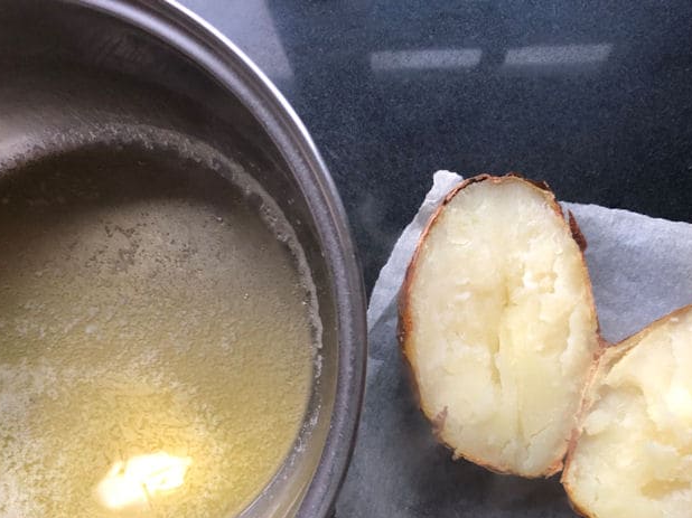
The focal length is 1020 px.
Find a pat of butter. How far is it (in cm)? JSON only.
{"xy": [141, 479], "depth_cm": 38.8}
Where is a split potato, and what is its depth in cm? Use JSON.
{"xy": [499, 325], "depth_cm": 36.6}
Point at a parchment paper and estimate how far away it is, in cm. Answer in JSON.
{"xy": [484, 506], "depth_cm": 39.4}
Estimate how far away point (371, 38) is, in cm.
41.8
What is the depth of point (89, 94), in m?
0.388
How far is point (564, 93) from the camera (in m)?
0.415
